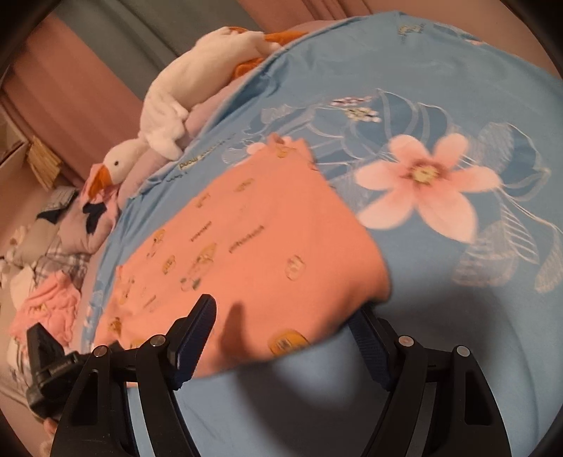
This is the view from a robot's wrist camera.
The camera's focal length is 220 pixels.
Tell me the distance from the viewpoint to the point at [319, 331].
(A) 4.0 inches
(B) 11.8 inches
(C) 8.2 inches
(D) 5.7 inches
(A) 4.0 inches
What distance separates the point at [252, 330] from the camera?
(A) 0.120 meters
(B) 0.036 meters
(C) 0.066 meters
(A) 0.120 meters
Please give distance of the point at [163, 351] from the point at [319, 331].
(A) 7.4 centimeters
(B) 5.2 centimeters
(A) 7.4 centimeters
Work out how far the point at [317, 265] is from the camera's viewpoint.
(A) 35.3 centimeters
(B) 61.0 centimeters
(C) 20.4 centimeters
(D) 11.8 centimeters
(D) 11.8 centimeters
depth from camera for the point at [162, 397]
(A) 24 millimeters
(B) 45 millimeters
(B) 45 millimeters
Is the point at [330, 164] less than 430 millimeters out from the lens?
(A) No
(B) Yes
(B) Yes
